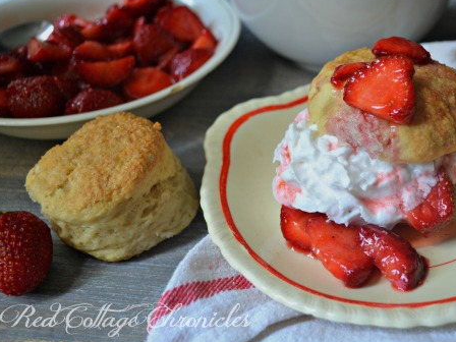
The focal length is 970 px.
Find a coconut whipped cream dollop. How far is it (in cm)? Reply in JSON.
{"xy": [350, 177], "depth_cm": 38.1}
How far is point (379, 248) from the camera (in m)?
0.373
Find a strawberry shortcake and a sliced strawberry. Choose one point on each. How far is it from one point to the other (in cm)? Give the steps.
Strawberry shortcake: pixel (375, 159), depth ≈ 38.3 cm
Sliced strawberry: pixel (384, 89), depth ≈ 37.3 cm
Offset in the image plane ≈ 2.7 cm
Depth offset = 38.3 - 37.3 = 1.0 cm
Total distance = sqrt(offset in the image plane^2 + depth offset^2) = sqrt(2.7^2 + 1.0^2) = 2.9 cm
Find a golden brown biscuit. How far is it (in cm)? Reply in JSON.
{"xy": [429, 121], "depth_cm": 38.0}
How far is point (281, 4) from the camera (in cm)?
50.8
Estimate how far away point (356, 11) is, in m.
0.501
